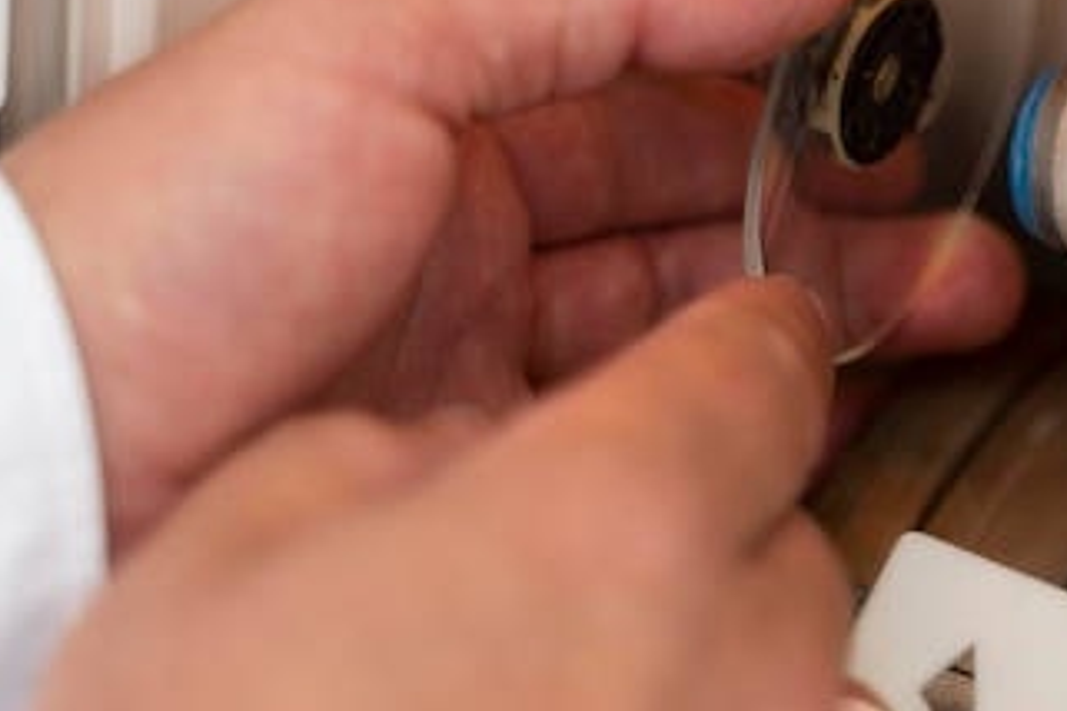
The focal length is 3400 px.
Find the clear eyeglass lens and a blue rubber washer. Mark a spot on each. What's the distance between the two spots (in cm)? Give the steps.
Clear eyeglass lens: pixel (905, 84), depth ≈ 44.2 cm
Blue rubber washer: pixel (1025, 154), depth ≈ 42.6 cm
Gap across the image ≈ 1.8 cm
Depth gap = 44.2 − 42.6 = 1.6 cm
Straight-line distance = √(gap across the image² + depth gap²) = √(1.8² + 1.6²) = 2.4 cm
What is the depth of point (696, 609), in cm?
30.7
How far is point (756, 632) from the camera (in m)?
0.315
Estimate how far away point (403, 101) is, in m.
0.363
